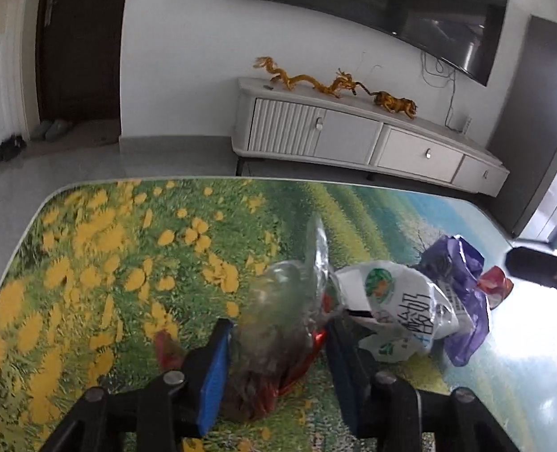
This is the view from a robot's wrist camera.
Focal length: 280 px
Assess if the spot at x=335, y=25 is at a larger distance from the camera than the spot at x=56, y=306. (yes/no) yes
what is distance between the spot at x=335, y=25 and the spot at x=290, y=332
Answer in cm. Leave out the unit. 140.7
I'd like to know the distance between the spot at x=404, y=47 and the spot at x=251, y=216. Answer in cm. Leave out the unit. 151.1
Any idea how far the spot at x=420, y=97 is from the spot at x=56, y=306, in cm? Leave out the unit. 177.9
